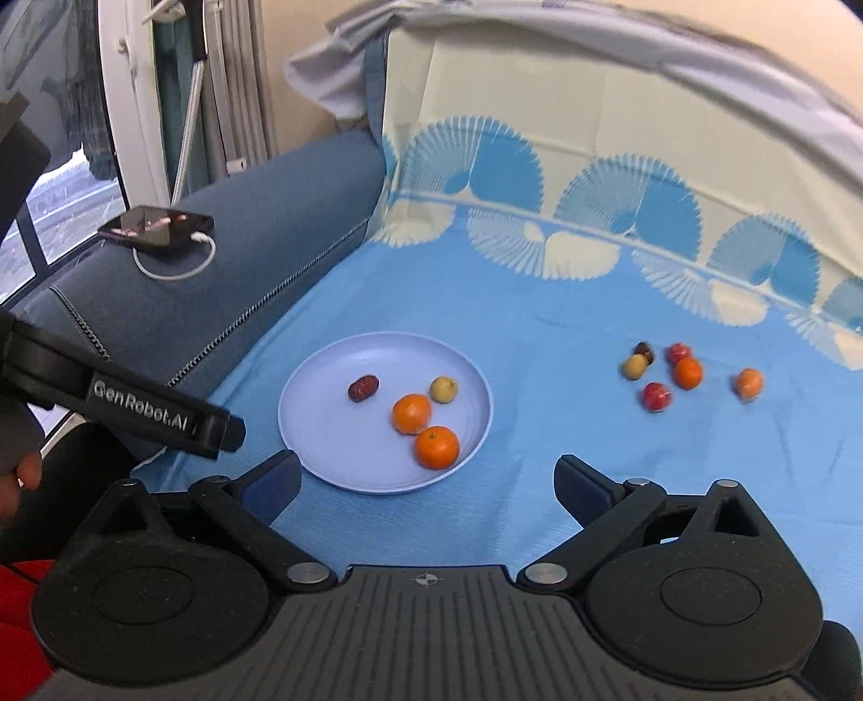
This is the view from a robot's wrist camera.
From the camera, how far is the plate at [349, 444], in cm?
Approximately 36.0 centimetres.

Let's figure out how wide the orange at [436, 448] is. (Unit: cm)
Approximately 3.8 centimetres.

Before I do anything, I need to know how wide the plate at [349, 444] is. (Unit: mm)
It measures about 200 millimetres.

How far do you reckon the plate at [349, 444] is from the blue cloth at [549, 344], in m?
~0.267 metres

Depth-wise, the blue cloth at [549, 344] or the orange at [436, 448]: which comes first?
Going with the orange.

